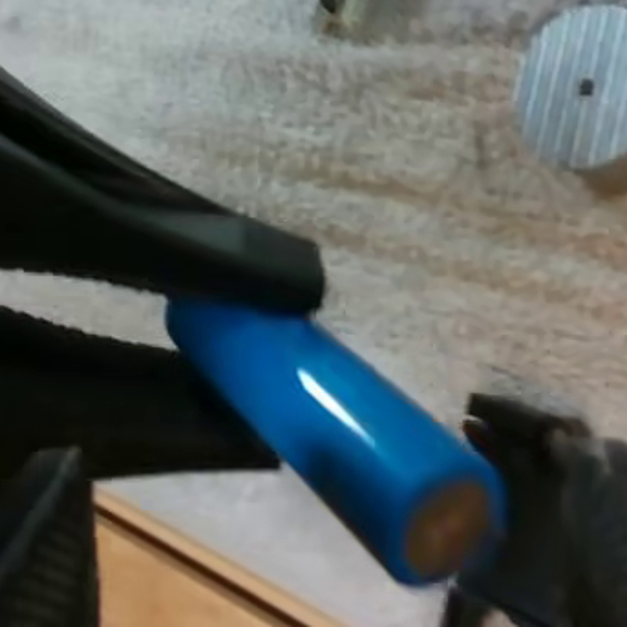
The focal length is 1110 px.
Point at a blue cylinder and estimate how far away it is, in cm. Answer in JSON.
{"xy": [414, 490], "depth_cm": 13.5}
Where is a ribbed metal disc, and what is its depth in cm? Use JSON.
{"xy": [609, 97], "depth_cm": 32.2}
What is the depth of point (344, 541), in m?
0.389
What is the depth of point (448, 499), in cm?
13.9
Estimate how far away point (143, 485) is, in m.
0.458
